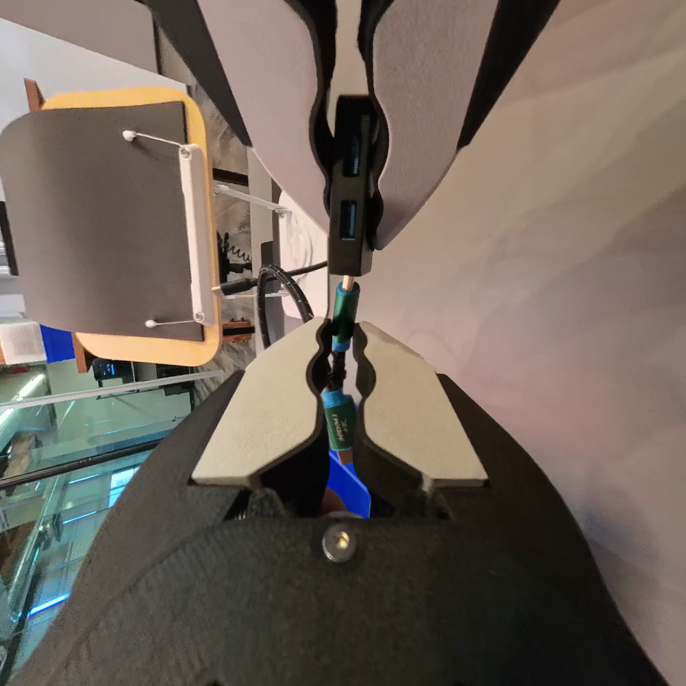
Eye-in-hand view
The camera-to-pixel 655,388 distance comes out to 0.169 meters.
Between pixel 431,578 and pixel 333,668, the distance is 0.018 meters.
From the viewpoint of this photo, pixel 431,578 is 0.045 meters away.
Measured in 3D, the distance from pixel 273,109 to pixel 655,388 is 0.239 meters.
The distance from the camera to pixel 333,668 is 0.037 meters.
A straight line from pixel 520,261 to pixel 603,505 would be 0.179 meters long.
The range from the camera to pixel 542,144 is 0.200 meters.
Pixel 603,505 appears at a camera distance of 0.195 meters.
